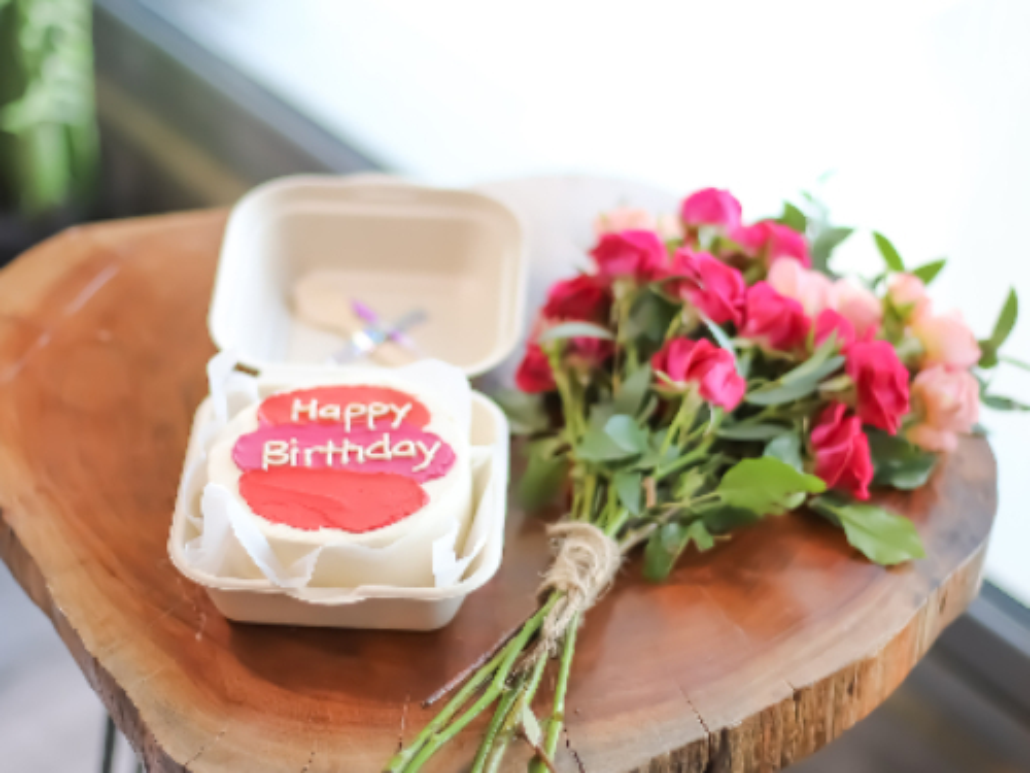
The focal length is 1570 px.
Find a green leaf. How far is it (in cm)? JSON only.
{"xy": [874, 530], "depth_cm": 70.3}
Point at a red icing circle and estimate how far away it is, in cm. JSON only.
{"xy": [330, 497], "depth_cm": 64.5}
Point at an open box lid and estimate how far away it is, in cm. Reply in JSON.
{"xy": [369, 266], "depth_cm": 87.9}
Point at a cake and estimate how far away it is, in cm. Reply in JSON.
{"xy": [349, 473], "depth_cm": 65.8}
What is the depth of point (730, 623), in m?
0.676
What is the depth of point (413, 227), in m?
0.867
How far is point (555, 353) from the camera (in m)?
0.742
